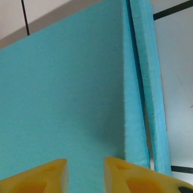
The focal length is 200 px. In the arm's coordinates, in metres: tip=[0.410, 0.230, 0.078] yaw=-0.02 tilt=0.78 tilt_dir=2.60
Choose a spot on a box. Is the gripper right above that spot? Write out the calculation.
Box: pixel (51, 104)
Spot straight below the gripper: (100, 159)
Error right in the picture ≈ -0.042 m
Error up in the picture ≈ 0.025 m
Picture right, in the arm's axes = (cos(yaw), sin(yaw)) = (cos(-0.02), sin(-0.02)) = (1.000, -0.020)
Picture up, in the arm's axes = (-sin(yaw), cos(yaw)) = (0.020, 1.000)
Move = error right * picture right + error up * picture up = -0.042 * (1.000, -0.020) + 0.025 * (0.020, 1.000) = (-0.042, 0.026) m
Goal = tip + move = (0.410, 0.230) + (-0.042, 0.026) = (0.368, 0.256) m
Length of the move = sqrt((-0.042)^2 + 0.026^2) = 0.049 m
Lined up (within 0.02 m)? 0.049 >= 0.02, so no
